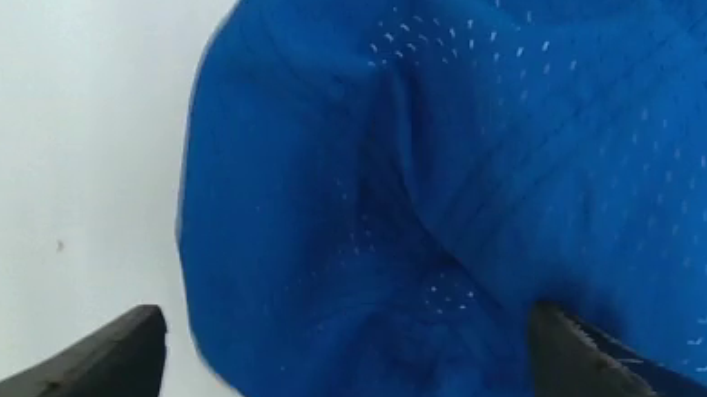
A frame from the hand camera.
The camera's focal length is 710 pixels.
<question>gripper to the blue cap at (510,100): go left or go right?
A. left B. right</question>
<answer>B</answer>
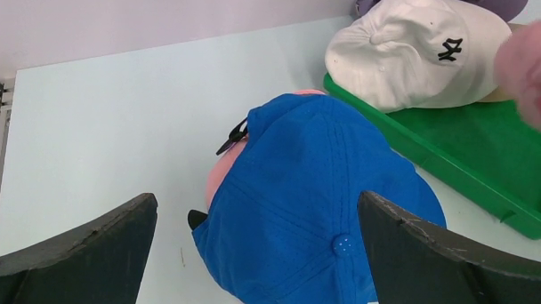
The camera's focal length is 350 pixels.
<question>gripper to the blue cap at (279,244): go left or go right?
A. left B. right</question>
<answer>B</answer>
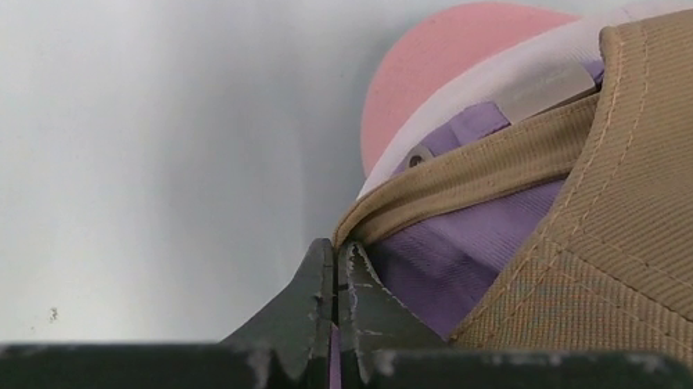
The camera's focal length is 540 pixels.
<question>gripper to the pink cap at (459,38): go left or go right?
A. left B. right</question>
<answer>B</answer>
